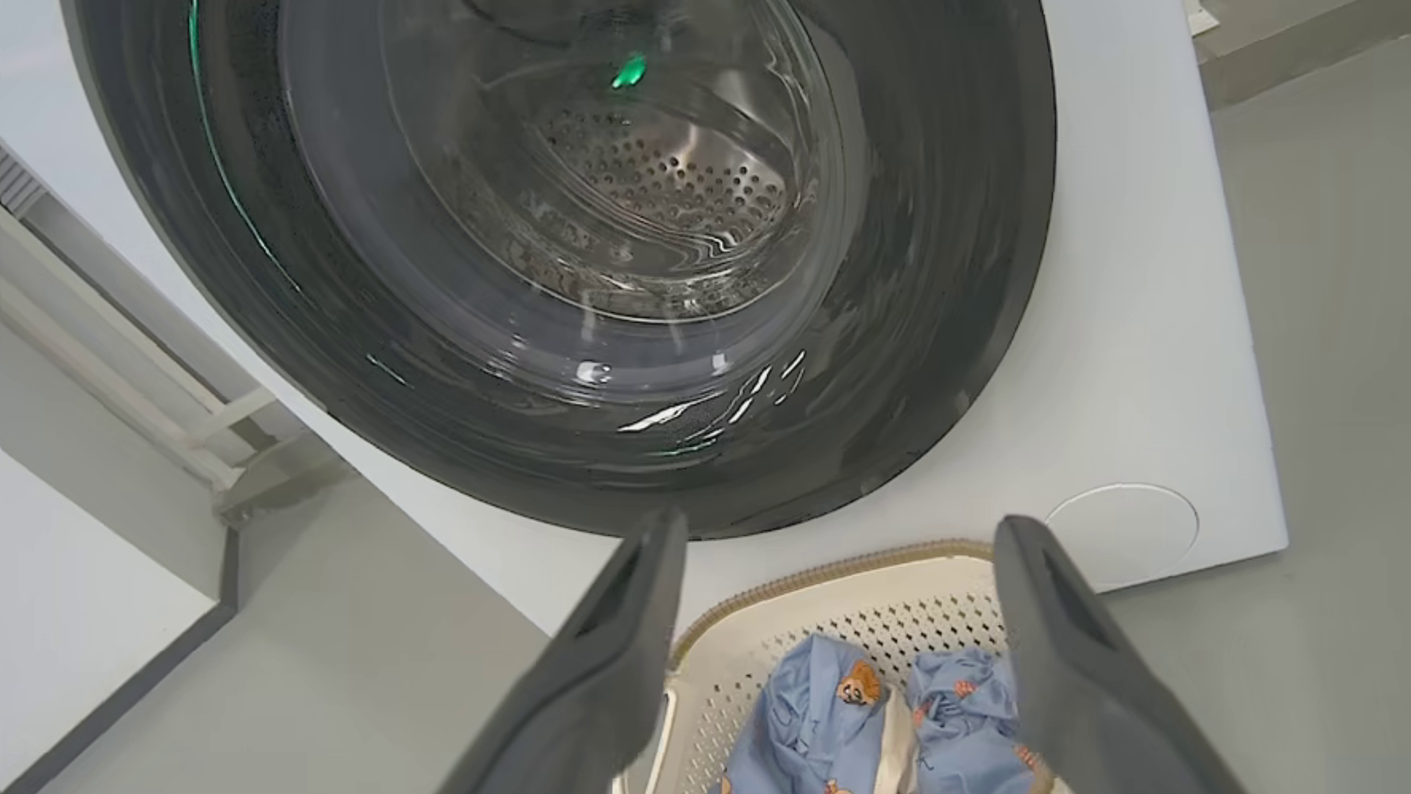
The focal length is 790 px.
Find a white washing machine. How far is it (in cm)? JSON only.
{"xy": [649, 151], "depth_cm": 44.1}
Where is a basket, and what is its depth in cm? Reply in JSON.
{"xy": [904, 602], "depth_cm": 55.3}
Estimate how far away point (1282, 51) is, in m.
0.984
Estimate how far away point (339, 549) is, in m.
1.312
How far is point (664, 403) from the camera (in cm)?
47.9
